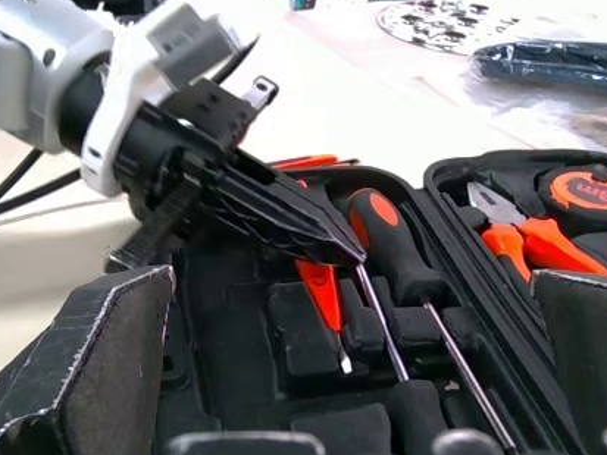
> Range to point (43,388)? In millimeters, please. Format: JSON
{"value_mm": 60}
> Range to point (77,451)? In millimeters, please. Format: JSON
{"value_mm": 60}
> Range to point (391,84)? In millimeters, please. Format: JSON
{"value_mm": 531}
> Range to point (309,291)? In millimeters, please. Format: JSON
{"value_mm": 248}
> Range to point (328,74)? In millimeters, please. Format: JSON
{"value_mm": 549}
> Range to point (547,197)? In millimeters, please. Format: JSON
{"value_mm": 315}
